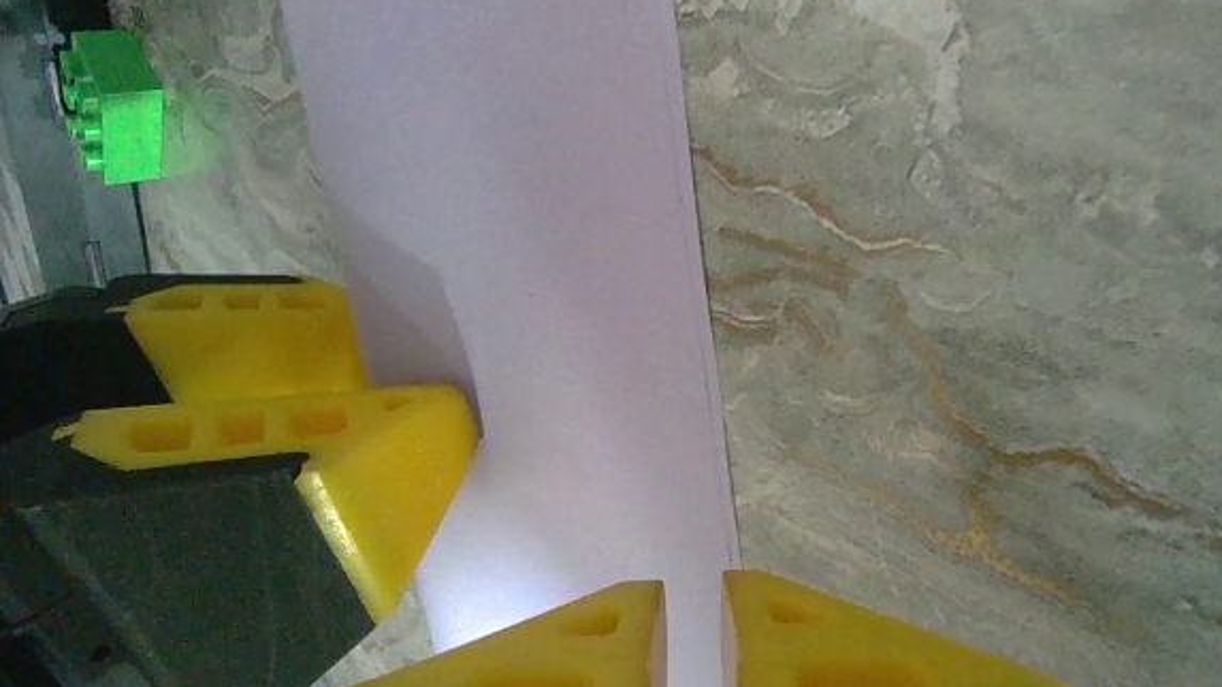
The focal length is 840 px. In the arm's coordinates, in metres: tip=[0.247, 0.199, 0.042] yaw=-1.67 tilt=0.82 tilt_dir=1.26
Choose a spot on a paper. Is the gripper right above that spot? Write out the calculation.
Paper: pixel (485, 33)
Going straight down, the gripper lands at: (851, 515)
Gap right in the image ≈ -0.078 m
Gap up in the image ≈ 0.065 m
Image right, in the arm's axes = (cos(yaw), sin(yaw)) = (cos(-1.67), sin(-1.67)) = (-0.099, -0.995)
Image up, in the arm's axes = (-sin(yaw), cos(yaw)) = (0.995, -0.099)
Move = gap right · image right + gap up · image up = -0.078 · (-0.099, -0.995) + 0.065 · (0.995, -0.099) = (0.072, 0.071) m
Goal = tip + move = (0.247, 0.199) + (0.072, 0.071) = (0.319, 0.270) m
Distance to move = √(0.072² + 0.071²) = 0.101 m
Lined up (within 0.02 m)? 0.101 ≥ 0.02, so no
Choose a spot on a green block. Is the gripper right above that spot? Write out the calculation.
Green block: pixel (111, 86)
Going straight down, the gripper lands at: (851, 515)
Gap right in the image ≈ -0.299 m
Gap up in the image ≈ 0.054 m
Image right, in the arm's axes = (cos(yaw), sin(yaw)) = (cos(-1.67), sin(-1.67)) = (-0.099, -0.995)
Image up, in the arm's axes = (-sin(yaw), cos(yaw)) = (0.995, -0.099)
Move = gap right · image right + gap up · image up = -0.299 · (-0.099, -0.995) + 0.054 · (0.995, -0.099) = (0.083, 0.292) m
Goal = tip + move = (0.247, 0.199) + (0.083, 0.292) = (0.330, 0.491) m
Distance to move = √(0.083² + 0.292²) = 0.304 m
Lined up (within 0.02 m)? 0.304 ≥ 0.02, so no
